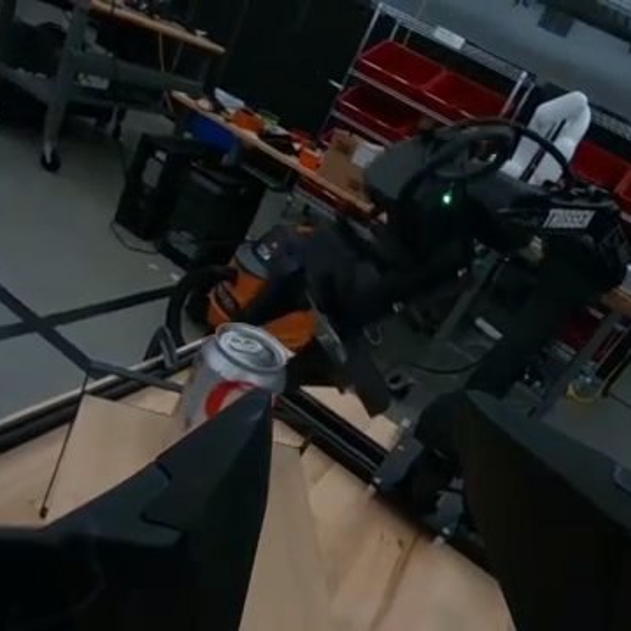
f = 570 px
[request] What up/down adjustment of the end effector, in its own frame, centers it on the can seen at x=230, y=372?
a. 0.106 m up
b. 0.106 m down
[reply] b
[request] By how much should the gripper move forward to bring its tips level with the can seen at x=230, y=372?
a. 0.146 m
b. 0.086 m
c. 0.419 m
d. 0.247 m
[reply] d
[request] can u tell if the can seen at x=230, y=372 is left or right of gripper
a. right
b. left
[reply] b
